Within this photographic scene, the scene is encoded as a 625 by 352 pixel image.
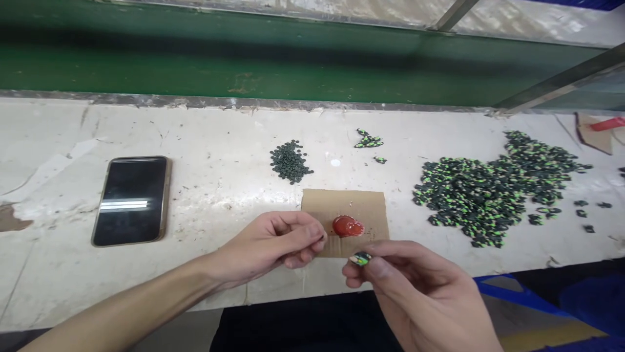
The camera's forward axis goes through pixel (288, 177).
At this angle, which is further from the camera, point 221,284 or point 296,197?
point 296,197

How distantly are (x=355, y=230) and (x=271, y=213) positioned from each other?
0.124 metres

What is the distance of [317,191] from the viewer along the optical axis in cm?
25.5

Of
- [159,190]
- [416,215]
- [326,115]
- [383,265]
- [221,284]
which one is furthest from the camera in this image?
[326,115]

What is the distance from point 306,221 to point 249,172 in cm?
14.6

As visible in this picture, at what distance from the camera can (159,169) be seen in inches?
8.94

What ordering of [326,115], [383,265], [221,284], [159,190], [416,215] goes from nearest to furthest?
[383,265] < [221,284] < [159,190] < [416,215] < [326,115]

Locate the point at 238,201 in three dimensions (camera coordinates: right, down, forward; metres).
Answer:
(-0.077, 0.049, 0.238)

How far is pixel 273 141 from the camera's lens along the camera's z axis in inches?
11.10

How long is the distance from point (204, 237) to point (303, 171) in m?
0.198

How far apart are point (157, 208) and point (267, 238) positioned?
17.9 cm

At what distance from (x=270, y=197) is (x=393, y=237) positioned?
0.211m

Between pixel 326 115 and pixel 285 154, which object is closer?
pixel 285 154

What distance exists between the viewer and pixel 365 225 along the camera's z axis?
24.3cm

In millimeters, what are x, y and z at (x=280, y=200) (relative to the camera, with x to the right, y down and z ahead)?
(-12, 50, 247)

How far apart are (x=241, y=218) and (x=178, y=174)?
0.137 meters

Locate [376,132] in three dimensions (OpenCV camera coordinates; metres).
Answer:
(0.177, -0.118, 0.309)

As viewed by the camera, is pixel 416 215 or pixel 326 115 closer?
pixel 416 215

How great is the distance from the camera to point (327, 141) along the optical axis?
0.963ft

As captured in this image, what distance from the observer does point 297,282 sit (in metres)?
0.209

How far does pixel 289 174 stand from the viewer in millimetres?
256

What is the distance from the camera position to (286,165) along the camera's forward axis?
25.8cm

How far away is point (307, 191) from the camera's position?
0.834 feet
